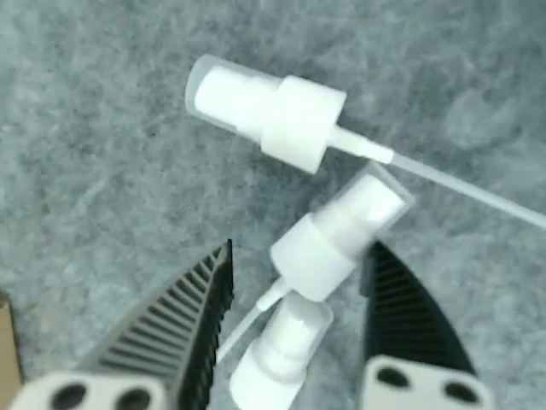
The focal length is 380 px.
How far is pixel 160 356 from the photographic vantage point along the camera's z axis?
0.085 metres

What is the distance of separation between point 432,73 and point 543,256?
0.220 feet

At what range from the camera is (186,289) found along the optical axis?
4.18 inches

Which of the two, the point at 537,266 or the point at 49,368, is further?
the point at 49,368

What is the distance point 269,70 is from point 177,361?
3.38 inches

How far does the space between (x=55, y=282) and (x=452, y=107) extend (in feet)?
0.503

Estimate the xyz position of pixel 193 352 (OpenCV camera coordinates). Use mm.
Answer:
(-18, 33, 88)

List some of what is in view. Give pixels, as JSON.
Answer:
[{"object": "clear cap", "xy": [337, 233]}]

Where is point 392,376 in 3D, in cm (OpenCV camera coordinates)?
(2.3, 3.3, 7.5)

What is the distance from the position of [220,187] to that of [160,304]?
46mm

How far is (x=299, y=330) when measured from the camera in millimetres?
124

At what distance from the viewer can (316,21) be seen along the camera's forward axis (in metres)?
0.114

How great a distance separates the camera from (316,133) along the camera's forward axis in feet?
0.334

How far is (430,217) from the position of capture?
0.403ft

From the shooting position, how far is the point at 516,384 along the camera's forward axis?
133mm

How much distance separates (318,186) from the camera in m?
0.126
